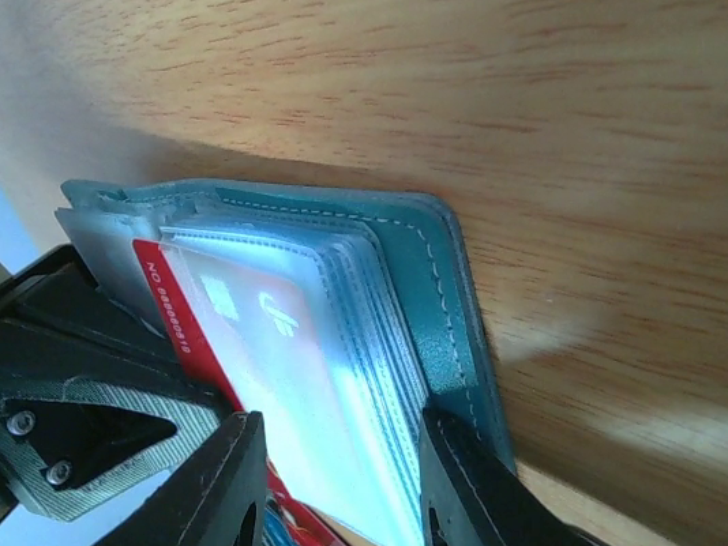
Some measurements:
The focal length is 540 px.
How far off is pixel (251, 486) from whoever took this picture?
A) 4.4 cm B) 9.1 cm
B)
Tell me whether pixel (357, 473) is closer to the camera than pixel (74, 492).
A) No B) Yes
B)
How far does the camera sit from pixel (169, 55)?
A) 7.2 cm B) 10.4 cm
B)
Tell me how far into the scene pixel (259, 335) sits, measured from the camera.
A) 2.6 cm B) 11.0 cm C) 5.3 cm D) 1.2 cm
B)
